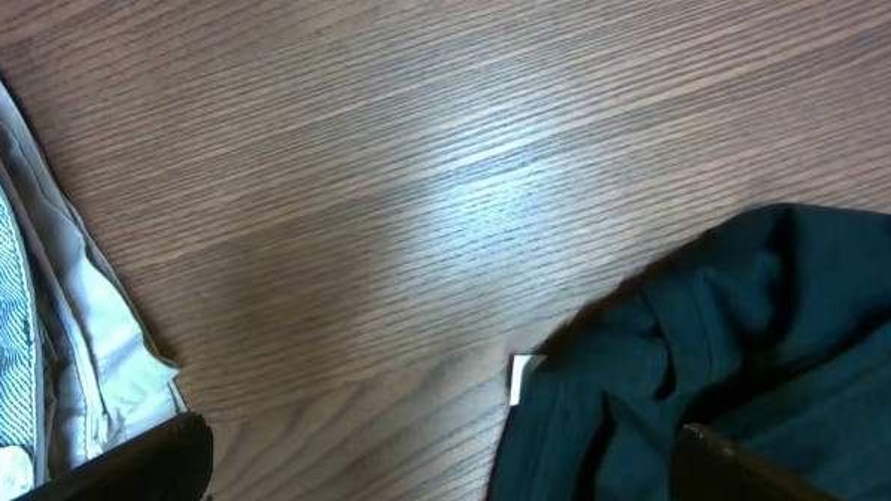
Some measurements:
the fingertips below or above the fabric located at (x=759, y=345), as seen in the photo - Below
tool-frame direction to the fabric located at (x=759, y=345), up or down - Down
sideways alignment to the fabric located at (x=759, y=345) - Right by 15.3 cm
